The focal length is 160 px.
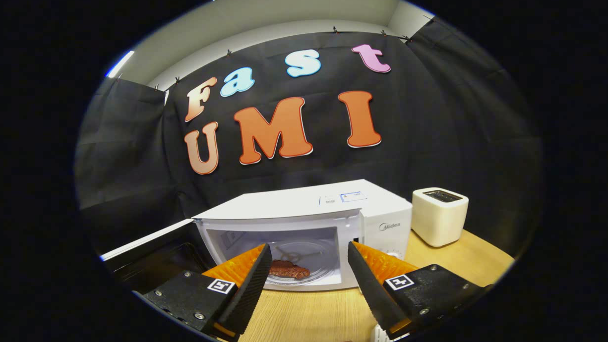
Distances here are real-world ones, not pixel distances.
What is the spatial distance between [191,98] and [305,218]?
1.175 metres

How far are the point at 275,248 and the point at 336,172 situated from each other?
17.37 inches

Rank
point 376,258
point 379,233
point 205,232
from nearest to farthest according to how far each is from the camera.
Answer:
1. point 376,258
2. point 379,233
3. point 205,232

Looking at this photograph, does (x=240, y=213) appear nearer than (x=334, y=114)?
Yes

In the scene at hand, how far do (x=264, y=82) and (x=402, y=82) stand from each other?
0.765m

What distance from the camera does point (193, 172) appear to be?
825mm

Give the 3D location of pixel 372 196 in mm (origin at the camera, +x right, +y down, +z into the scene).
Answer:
(130, 54, 280)

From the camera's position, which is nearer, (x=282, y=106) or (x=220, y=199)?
(x=282, y=106)

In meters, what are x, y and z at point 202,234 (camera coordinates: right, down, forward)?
(-0.233, 0.162, 0.280)

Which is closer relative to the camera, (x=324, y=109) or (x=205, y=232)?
(x=205, y=232)

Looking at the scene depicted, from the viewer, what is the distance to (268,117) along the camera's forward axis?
0.731 m

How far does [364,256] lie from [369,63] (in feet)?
3.255

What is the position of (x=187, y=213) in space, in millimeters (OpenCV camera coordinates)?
(-847, 342, 889)

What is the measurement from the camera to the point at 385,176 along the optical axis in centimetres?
66.5

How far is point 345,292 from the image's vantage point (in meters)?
0.248

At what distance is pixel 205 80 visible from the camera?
785mm

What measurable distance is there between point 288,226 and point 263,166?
1.804 feet

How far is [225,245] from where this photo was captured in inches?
13.70

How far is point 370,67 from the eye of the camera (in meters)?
0.643

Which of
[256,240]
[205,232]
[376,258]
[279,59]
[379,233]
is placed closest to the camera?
[376,258]

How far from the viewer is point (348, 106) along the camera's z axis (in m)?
0.672

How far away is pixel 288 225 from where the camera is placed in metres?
0.247

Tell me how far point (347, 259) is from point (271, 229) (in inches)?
5.91
